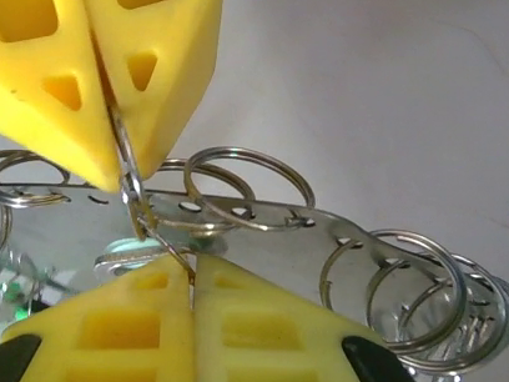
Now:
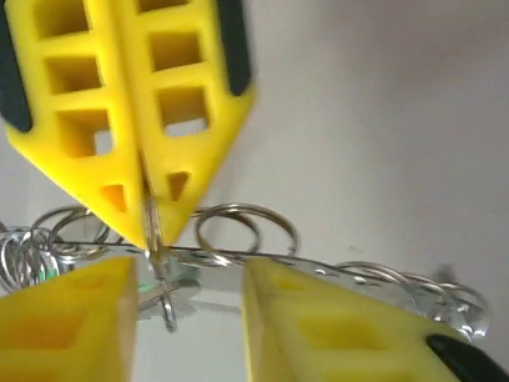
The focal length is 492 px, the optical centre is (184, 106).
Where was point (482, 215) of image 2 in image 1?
[433, 215]
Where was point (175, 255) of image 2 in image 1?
moved
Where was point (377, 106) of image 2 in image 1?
[323, 116]
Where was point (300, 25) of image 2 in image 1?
[241, 42]
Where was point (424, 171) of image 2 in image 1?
[375, 176]
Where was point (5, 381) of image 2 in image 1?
on the gripper
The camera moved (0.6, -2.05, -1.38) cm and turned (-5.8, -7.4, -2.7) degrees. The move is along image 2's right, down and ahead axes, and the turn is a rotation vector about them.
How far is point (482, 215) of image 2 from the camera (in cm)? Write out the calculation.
Match in image 1: (433, 215)
Lens distortion: small
With the camera's turn undone = (433, 215) rotated by (5.8, 7.4, 2.7) degrees = (508, 184)
Shift in y = 184 − 215 = -31 px
Pixels from centre = 184 − 106 = 78 px
Depth = (focal length × move down − pixels from centre × move ahead) / shift = (492 × (-2.05) − 78 × (-1.38)) / (-31) = (-1008.6 − (-107.64)) / (-31) = -900.96 / (-31) = 29.1 cm
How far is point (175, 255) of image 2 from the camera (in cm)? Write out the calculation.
Match in image 1: it moved, so can't triangulate
Estimated depth ≈ 10.3 cm
